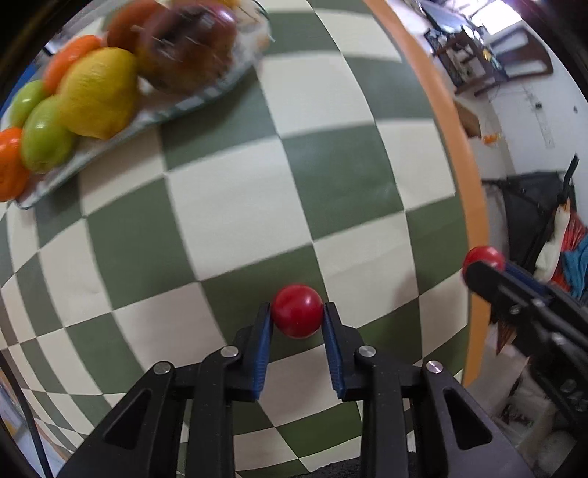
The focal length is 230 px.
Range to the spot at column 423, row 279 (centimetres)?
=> About 18 cm
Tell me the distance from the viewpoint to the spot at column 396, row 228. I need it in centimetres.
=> About 17 cm
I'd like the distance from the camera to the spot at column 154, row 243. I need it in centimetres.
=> About 14 cm
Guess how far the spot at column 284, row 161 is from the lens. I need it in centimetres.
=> About 15 cm
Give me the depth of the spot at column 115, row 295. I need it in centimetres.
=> About 13 cm
